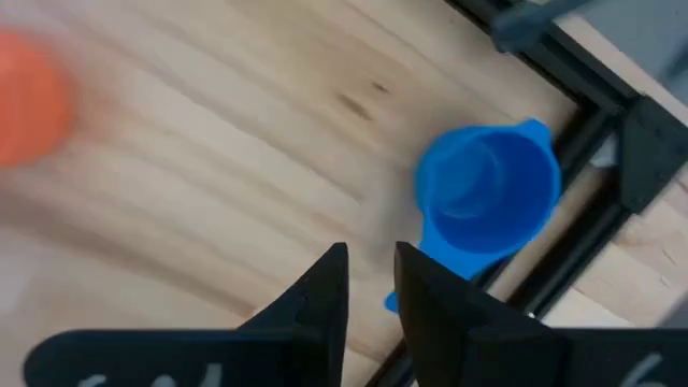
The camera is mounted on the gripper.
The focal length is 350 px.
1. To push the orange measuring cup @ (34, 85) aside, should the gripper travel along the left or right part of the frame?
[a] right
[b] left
b
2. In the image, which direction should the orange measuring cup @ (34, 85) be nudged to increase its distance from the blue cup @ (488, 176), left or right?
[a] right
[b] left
b
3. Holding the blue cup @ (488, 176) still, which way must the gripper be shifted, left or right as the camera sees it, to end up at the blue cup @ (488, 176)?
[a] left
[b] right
b
